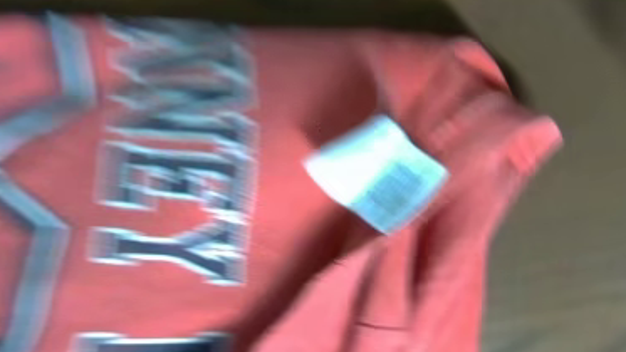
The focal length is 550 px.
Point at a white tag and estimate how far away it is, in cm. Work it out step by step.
Location: (376, 175)
Edges: (340, 139), (421, 212)
Apparent size = √((421 - 340)² + (212 - 139)²) = 109 px
Actual size ≈ 3.8 cm
Distance from the camera = focal length · actual size / apparent size = 550 · 3.8 / 109 = 19.2 cm
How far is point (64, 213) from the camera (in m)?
0.18
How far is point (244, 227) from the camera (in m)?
0.19
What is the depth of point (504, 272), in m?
0.29
